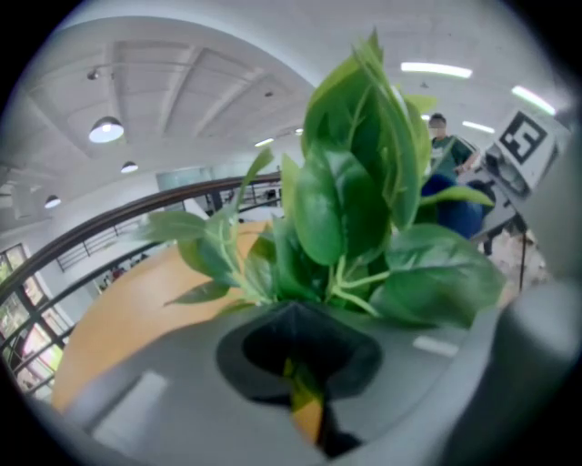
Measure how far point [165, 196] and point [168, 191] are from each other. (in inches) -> 1.6 in.
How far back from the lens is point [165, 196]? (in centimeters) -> 52.0 cm.
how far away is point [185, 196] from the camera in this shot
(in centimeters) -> 60.0 cm.
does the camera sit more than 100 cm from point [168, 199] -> Nope.
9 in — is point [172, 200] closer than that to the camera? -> Nope.
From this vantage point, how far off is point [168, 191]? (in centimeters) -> 54.3 cm.
